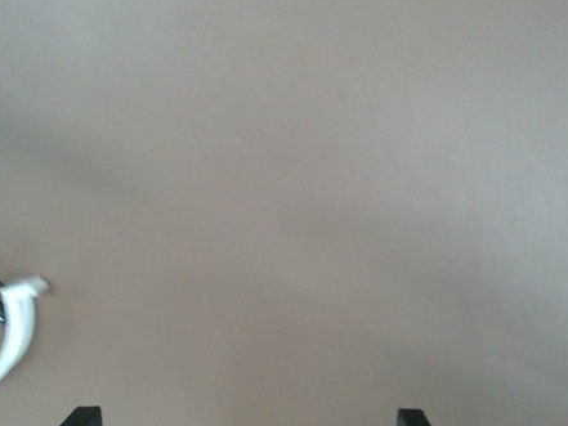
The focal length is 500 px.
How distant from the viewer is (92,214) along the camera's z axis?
430 mm

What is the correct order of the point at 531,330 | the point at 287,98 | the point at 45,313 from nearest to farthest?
the point at 287,98 → the point at 45,313 → the point at 531,330

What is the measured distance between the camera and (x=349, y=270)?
1.487ft

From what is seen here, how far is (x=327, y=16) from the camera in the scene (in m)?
0.407

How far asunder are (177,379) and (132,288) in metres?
0.099

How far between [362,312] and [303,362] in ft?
0.246

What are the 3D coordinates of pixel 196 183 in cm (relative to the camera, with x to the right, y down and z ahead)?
(-7.5, -2.5, 42.9)

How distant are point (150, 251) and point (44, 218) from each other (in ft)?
0.308

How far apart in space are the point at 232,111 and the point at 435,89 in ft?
0.558

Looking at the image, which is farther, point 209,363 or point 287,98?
point 209,363

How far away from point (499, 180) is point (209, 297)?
0.915 feet

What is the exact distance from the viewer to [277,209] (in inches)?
17.23

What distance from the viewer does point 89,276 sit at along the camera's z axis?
1.448 ft

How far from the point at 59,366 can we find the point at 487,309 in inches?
16.06

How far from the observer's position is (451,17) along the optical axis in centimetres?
41.2

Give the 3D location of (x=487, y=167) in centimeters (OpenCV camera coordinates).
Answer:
(17.8, -3.9, 44.0)

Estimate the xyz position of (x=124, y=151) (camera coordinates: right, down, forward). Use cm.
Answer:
(-13.4, -5.1, 42.1)

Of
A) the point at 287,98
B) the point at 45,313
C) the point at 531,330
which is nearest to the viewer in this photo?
the point at 287,98

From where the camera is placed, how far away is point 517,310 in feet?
1.544

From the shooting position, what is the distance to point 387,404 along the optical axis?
0.485 meters

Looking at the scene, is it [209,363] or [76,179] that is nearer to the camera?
[76,179]

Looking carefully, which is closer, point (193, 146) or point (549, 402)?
point (193, 146)

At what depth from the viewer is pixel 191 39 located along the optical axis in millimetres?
405
